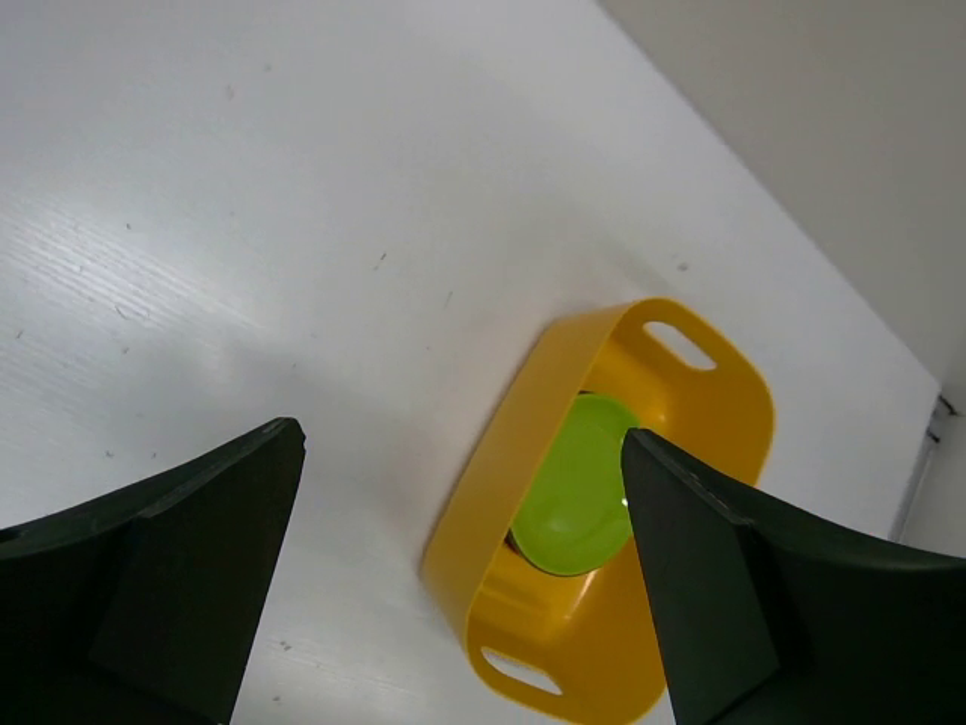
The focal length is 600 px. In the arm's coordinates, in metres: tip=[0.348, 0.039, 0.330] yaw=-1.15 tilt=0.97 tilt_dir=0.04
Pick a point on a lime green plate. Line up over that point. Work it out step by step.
Lime green plate: at (571, 524)
Spot straight below the gripper: (268, 383)
Error right in the picture: about 0.236 m
Error up in the picture: about -0.119 m
Picture right, in the arm's axes = (cos(yaw), sin(yaw)) = (cos(-1.15), sin(-1.15)) = (0.408, -0.913)
Picture up, in the arm's axes = (-sin(yaw), cos(yaw)) = (0.913, 0.408)
Move = error right * picture right + error up * picture up = 0.236 * (0.408, -0.913) + (-0.119) * (0.913, 0.408) = (-0.012, -0.264) m
Target = tip + move = (0.348, 0.039) + (-0.012, -0.264) = (0.336, -0.225) m
Distance to move = sqrt((-0.012)^2 + (-0.264)^2) = 0.264 m
Lined up already (within 0.02 m)? 0.264 >= 0.02, so no
